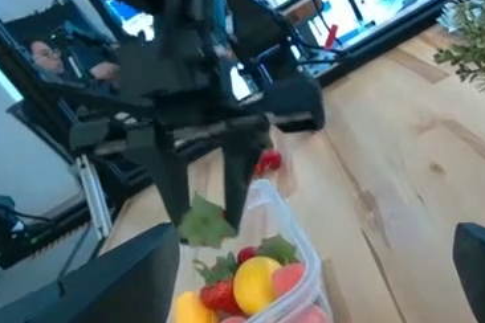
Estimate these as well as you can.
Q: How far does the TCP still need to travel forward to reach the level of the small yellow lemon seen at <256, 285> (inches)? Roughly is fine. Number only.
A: 7
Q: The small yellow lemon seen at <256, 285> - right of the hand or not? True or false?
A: False.
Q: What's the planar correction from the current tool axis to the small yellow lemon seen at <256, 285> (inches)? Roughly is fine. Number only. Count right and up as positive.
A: -1, -5
